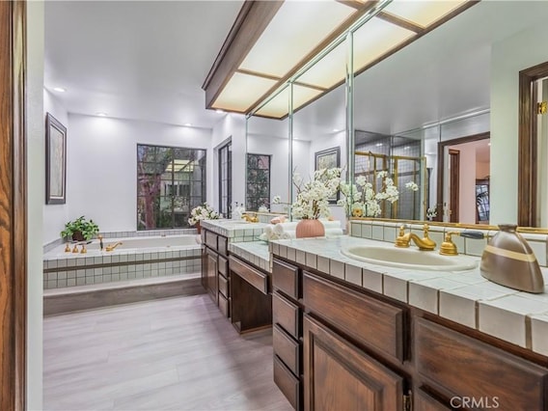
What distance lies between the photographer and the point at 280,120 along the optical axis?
2.79m

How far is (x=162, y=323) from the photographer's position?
2492 mm

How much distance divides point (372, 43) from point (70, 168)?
15.1 ft

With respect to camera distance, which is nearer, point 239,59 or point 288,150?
point 239,59

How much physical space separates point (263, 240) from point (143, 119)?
358 centimetres

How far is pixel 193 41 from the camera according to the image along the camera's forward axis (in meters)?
2.21

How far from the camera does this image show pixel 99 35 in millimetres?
2141

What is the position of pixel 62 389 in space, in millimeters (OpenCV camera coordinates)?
(-1296, 1123, 1617)

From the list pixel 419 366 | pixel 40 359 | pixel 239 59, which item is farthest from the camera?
pixel 239 59

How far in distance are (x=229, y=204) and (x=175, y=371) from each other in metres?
2.80

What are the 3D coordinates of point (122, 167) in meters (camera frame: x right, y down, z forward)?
(-2.63, -0.66, 4.57)

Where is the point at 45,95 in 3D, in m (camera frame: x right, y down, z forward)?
(-2.83, -1.37, 3.27)

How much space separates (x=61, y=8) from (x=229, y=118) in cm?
236

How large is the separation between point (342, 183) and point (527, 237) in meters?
1.00

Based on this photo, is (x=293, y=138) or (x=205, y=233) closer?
(x=293, y=138)

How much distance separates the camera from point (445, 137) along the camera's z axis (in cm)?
126

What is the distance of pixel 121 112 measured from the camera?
4180 mm

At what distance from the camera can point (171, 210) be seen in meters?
5.03

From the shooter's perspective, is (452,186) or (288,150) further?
(288,150)

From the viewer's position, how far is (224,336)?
2.26m

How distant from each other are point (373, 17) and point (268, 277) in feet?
5.56

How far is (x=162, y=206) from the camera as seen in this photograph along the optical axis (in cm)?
496

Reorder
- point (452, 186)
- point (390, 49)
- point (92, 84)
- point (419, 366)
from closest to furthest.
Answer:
point (419, 366)
point (452, 186)
point (390, 49)
point (92, 84)
